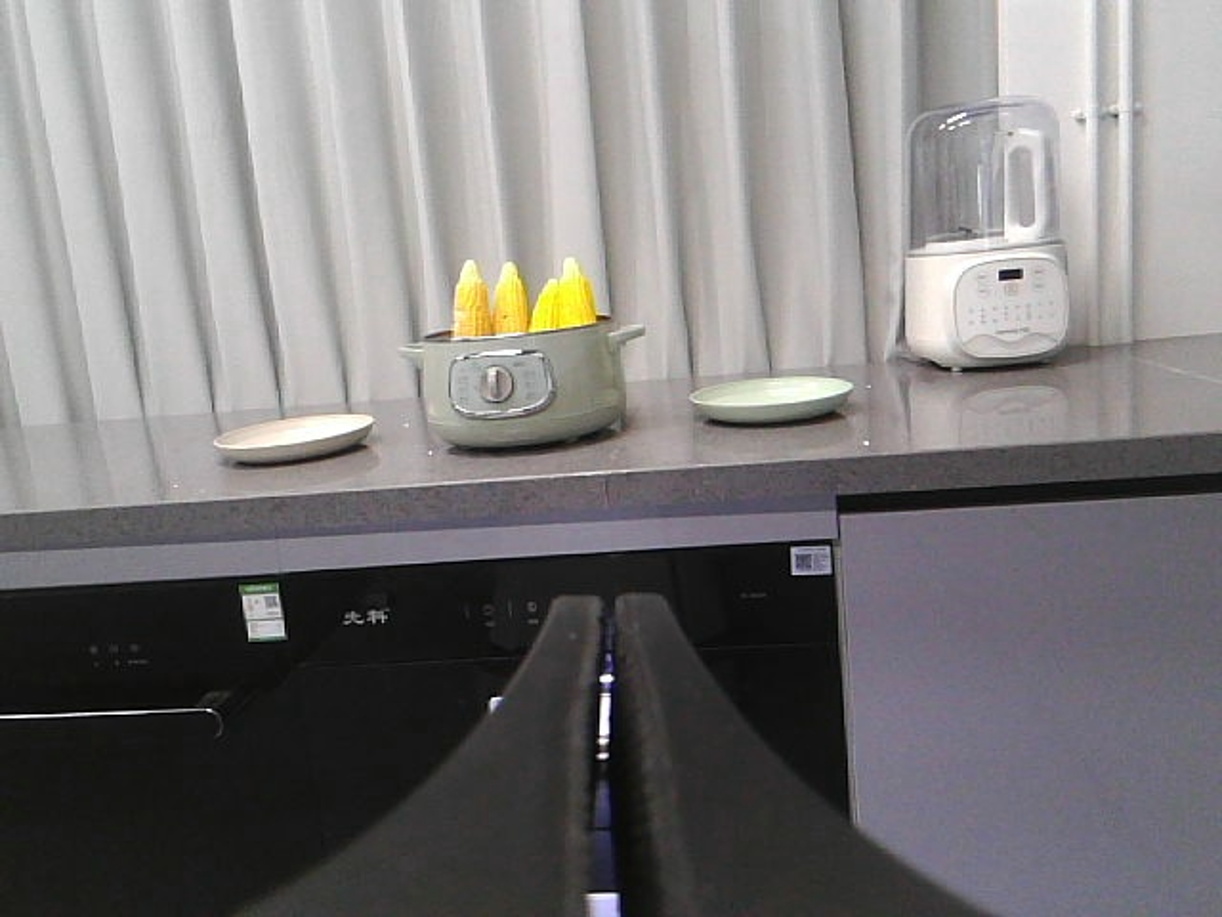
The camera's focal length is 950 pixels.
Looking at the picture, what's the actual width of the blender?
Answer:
0.22 metres
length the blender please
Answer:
0.36 metres
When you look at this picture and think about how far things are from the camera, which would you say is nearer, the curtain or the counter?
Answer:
the counter
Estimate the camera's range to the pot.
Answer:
1.04 metres
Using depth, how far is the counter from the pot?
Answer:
0.45 metres
